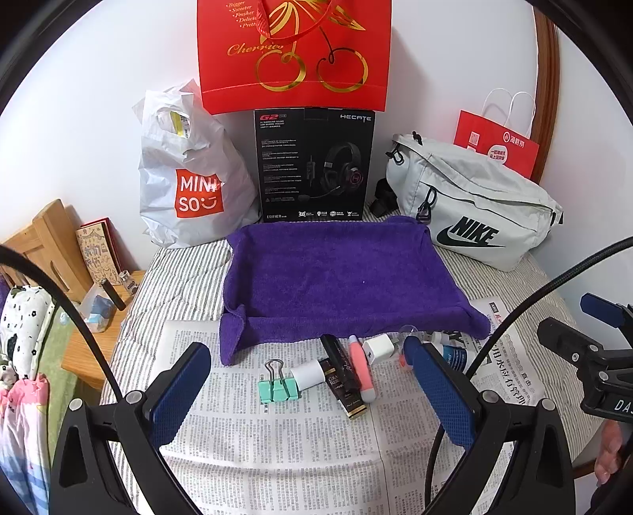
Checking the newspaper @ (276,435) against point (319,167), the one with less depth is the newspaper @ (276,435).
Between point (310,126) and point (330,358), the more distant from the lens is point (310,126).
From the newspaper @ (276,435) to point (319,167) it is 42.3cm.
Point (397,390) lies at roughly 25.2cm from the camera.
